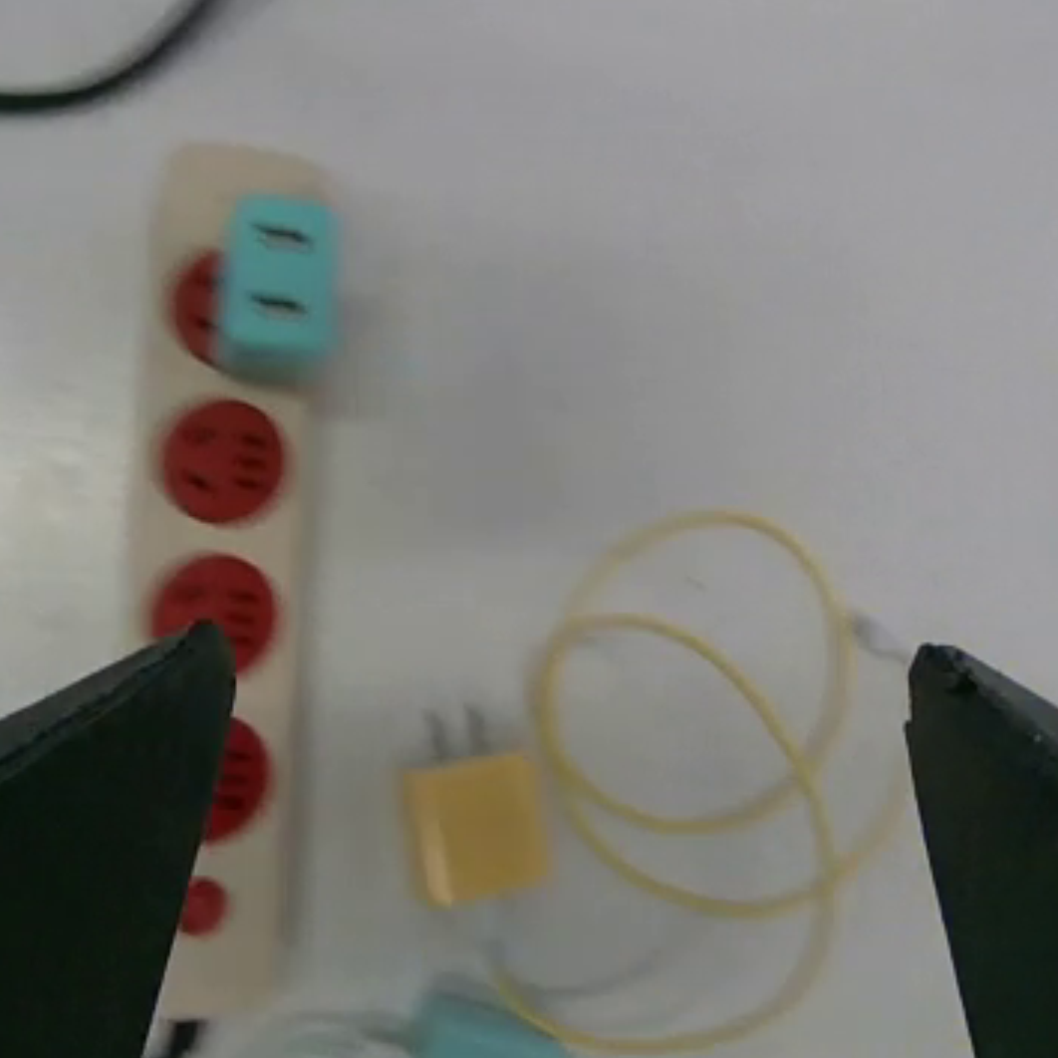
How wide does the plug measure?
1: 70 mm
2: 32 mm

2

Say the depth of the strip.
1: 163 mm
2: 337 mm

2

I'd like the real length of the plug, please.
1: 53 mm
2: 27 mm

1

In this picture, how far from the camera is the plug?
1: 316 mm
2: 472 mm

1

